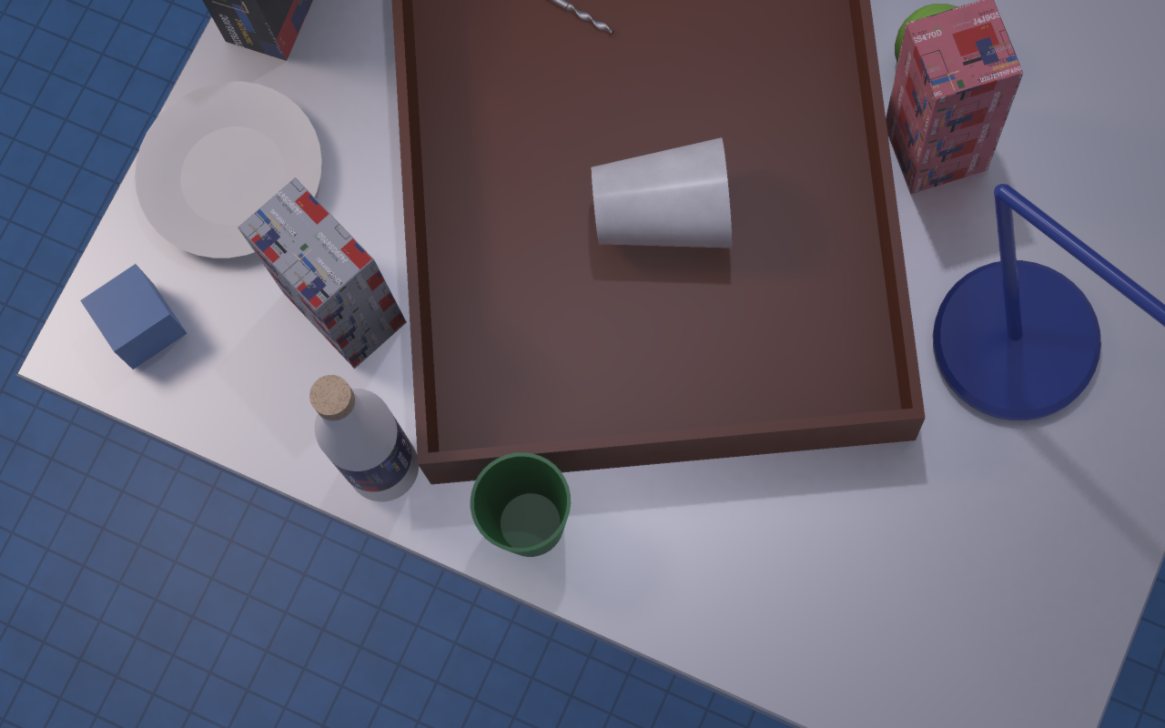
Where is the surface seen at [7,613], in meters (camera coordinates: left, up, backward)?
(0.721, -0.313, -2.423)

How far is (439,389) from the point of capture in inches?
63.65

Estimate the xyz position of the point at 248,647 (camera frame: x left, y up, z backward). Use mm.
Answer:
(413, -351, -2392)

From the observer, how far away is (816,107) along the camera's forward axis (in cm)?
166.4

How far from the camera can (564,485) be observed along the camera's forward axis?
1.500m

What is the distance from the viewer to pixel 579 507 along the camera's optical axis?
1.585m

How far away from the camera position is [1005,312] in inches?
62.50

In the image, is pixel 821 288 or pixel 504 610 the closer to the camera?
pixel 821 288

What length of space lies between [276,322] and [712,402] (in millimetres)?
377

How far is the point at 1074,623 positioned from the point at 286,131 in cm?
78.0

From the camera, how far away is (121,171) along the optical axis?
2.578m

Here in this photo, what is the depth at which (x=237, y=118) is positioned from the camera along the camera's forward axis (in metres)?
1.692

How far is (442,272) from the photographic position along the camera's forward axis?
5.397ft

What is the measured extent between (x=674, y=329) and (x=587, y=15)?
297 mm

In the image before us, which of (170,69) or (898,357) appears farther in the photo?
(170,69)

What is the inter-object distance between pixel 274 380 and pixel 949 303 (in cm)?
56.8

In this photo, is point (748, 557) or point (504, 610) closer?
point (748, 557)
